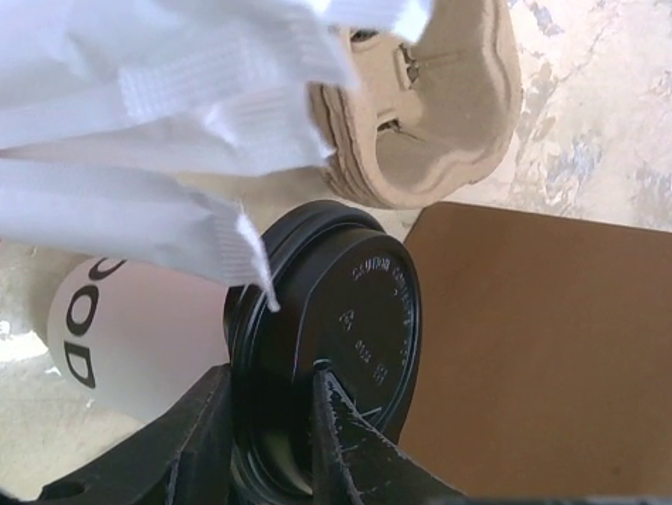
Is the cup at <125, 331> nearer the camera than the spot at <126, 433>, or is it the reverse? That would be the cup at <125, 331>.
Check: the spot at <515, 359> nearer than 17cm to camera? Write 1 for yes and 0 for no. 0
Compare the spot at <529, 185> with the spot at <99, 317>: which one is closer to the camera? Going with the spot at <99, 317>.
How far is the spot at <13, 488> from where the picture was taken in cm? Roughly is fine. Roughly 23cm.
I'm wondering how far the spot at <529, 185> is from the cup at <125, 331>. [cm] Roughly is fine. About 34cm.
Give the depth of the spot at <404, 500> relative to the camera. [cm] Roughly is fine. The camera is 7cm from the spot at <404, 500>.
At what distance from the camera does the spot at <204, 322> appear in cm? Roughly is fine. I'd estimate 15cm.
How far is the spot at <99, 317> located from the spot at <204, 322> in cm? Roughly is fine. About 5cm apart.
